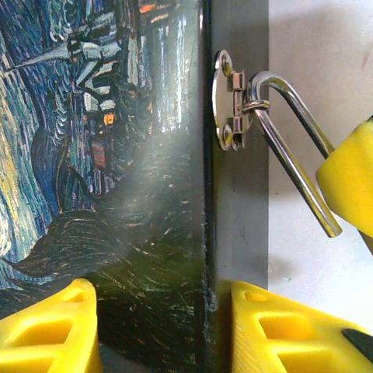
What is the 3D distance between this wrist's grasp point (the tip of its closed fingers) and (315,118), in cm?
9.0

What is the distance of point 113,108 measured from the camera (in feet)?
0.228

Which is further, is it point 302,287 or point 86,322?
point 302,287

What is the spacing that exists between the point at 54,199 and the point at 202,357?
0.177ft

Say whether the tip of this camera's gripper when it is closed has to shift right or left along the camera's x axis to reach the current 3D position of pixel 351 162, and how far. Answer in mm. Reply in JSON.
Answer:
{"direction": "right", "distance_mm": 42}

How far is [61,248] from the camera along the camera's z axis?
0.081 metres

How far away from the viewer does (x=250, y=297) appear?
0.082 m

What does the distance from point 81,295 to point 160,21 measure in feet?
0.231

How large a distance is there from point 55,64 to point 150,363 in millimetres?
78

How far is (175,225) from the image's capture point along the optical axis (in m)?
0.068

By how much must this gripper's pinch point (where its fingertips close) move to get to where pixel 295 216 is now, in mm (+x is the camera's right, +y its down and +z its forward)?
(52, -22, 40)

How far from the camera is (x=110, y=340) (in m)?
0.081

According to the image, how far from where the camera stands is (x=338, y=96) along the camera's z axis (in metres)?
0.121

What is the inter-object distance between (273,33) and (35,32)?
0.093 m

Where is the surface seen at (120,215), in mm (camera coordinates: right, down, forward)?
(-16, 7, 73)

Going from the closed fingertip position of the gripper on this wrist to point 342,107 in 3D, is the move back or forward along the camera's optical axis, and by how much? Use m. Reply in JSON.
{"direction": "forward", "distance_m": 0.028}

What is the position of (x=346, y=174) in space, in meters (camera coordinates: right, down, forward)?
(0.037, -0.003, 0.073)

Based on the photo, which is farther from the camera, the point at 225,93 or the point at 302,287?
the point at 302,287

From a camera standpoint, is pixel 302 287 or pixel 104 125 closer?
pixel 104 125

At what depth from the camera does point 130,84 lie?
2.64 inches

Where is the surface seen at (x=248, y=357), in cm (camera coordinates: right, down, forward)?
(1.3, 3.5, 6.3)

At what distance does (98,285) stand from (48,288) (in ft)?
0.060

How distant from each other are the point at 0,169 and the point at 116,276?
0.047 m

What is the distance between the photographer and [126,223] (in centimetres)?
7.2

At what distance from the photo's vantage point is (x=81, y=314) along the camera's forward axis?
0.070m
